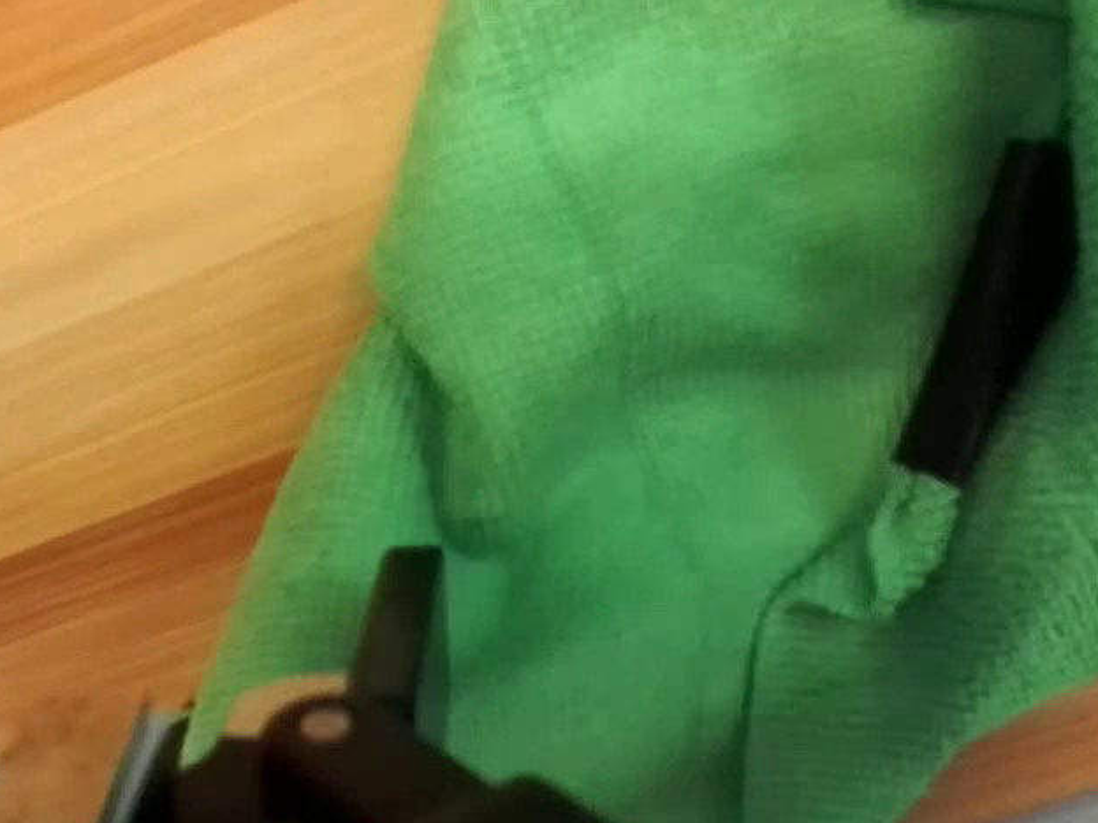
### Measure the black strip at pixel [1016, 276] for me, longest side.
5cm

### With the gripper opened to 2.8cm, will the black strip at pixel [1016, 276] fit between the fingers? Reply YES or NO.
YES

